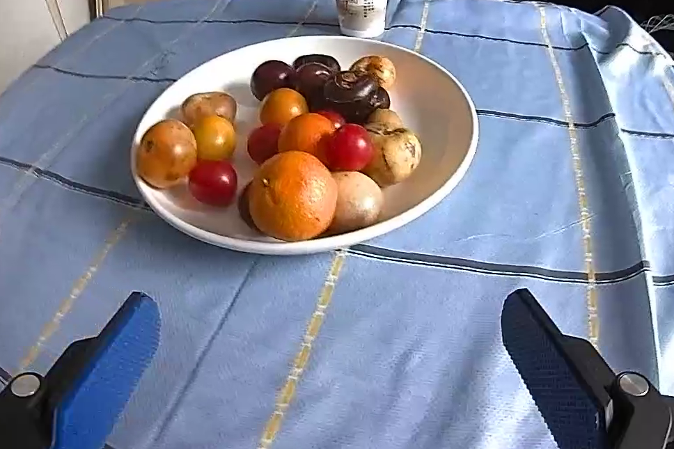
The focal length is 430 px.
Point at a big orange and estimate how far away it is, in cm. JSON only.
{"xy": [293, 196], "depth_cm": 21.0}
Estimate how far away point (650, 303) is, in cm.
19.1
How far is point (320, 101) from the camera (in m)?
0.332
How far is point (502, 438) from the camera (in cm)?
16.7
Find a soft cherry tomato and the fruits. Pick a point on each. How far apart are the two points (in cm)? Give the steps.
Soft cherry tomato: pixel (213, 182), depth ≈ 27.0 cm
Fruits: pixel (295, 139), depth ≈ 26.6 cm
Offset in the image plane ≈ 6.0 cm
Depth offset = 27.0 - 26.6 = 0.4 cm
Total distance = √(offset in the image plane² + depth offset²) = √(6.0² + 0.4²) = 6.0 cm
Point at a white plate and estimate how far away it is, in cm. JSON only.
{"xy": [441, 90], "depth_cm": 33.9}
